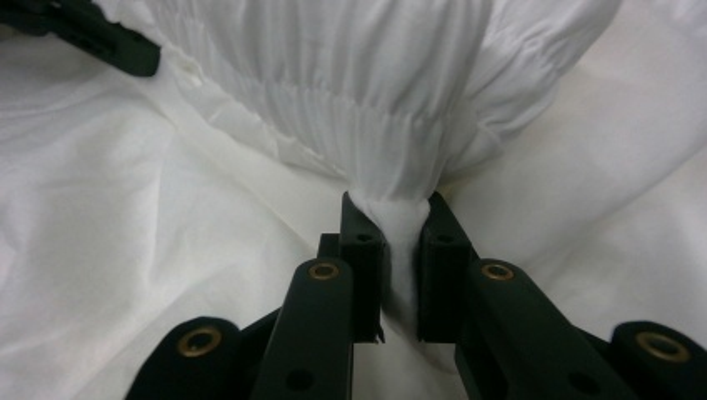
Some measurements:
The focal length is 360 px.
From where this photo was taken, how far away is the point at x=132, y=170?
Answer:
156 millimetres.
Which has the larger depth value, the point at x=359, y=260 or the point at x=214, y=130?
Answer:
The point at x=214, y=130.
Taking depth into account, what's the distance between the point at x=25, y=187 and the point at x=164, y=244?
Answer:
67 millimetres.
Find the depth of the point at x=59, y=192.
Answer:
144 millimetres.
